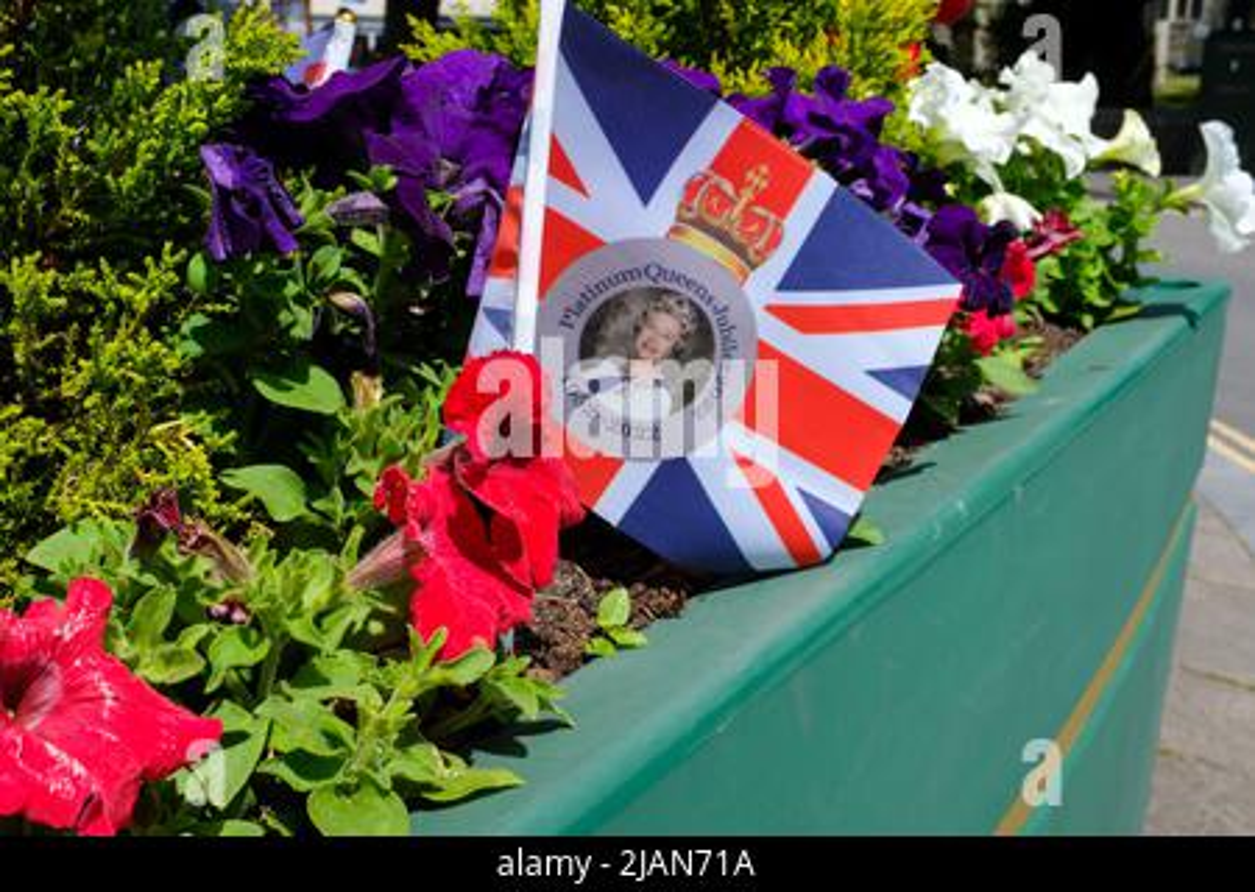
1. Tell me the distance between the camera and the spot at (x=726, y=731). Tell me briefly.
Estimated at 105.5 cm.
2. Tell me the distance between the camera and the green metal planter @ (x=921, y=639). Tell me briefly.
Estimated at 128.0 cm.
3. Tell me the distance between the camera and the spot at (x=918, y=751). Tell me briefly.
Estimated at 130.8 cm.
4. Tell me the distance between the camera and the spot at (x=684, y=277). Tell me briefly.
Estimated at 119.3 cm.
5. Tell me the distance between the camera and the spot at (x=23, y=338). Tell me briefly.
Estimated at 110.0 cm.
